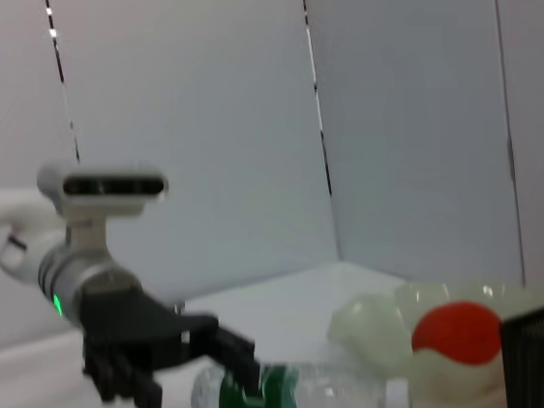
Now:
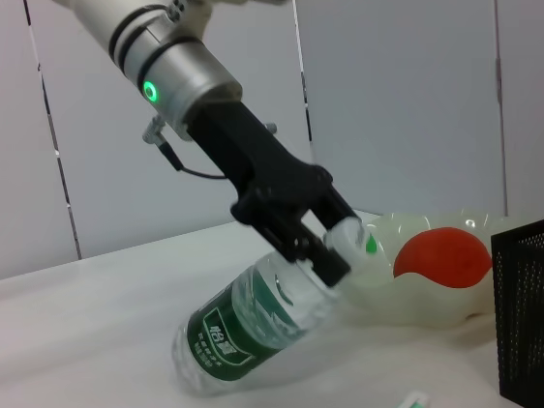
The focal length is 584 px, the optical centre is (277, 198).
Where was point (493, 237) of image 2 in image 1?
[499, 324]
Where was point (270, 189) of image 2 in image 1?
moved
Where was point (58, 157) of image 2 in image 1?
hidden
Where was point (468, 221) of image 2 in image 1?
[485, 288]
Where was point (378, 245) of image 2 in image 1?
[397, 312]
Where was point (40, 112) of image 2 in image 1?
hidden
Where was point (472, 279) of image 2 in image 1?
[488, 354]
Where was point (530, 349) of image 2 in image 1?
out of view
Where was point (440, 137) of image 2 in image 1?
[456, 204]
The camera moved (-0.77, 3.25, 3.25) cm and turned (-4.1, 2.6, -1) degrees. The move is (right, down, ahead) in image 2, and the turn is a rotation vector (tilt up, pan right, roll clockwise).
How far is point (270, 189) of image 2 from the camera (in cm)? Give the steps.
Match in image 1: it moved, so can't triangulate
Depth by eye ≈ 35.3 cm
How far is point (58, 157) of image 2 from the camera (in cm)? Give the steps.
Match in image 1: hidden, so can't triangulate
Depth by eye ≈ 86.7 cm
